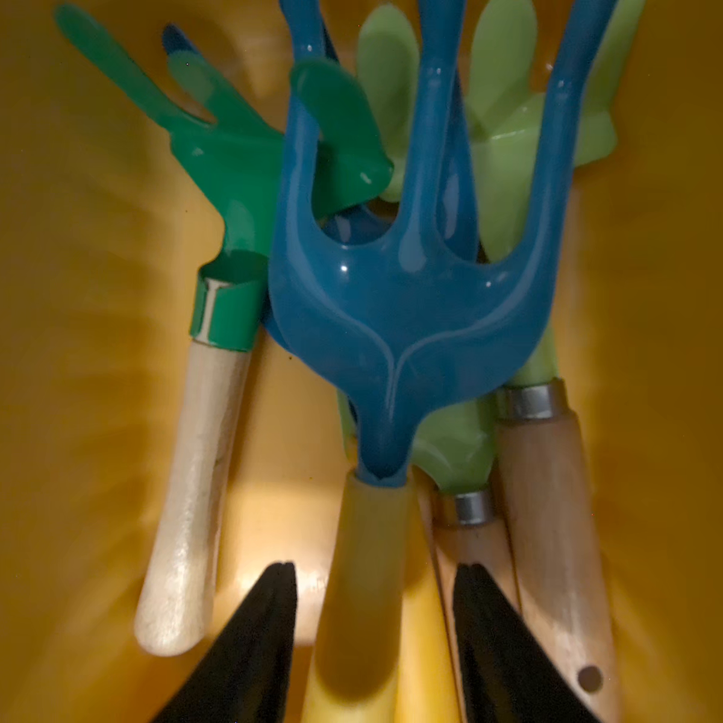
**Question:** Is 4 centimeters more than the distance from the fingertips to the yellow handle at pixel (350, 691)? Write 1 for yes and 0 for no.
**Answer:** 1

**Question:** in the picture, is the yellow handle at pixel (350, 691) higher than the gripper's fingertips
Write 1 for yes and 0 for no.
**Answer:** 0

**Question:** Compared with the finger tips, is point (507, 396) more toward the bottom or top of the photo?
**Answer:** top

